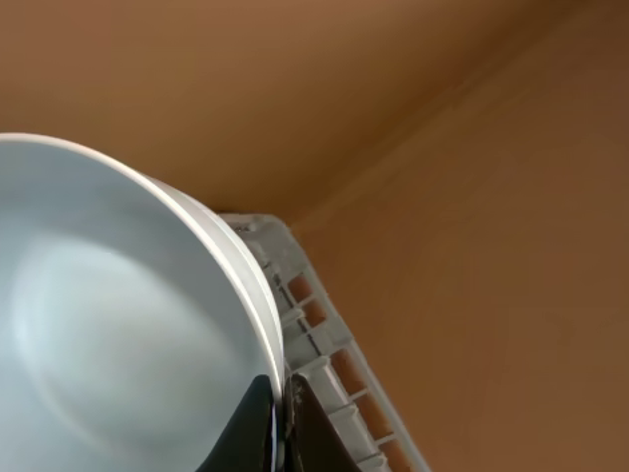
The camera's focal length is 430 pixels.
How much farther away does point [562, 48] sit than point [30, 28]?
about 36.2 centimetres
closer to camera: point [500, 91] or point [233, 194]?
point [233, 194]
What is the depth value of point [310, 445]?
about 6.2 centimetres
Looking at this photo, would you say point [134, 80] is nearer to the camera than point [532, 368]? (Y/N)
Y
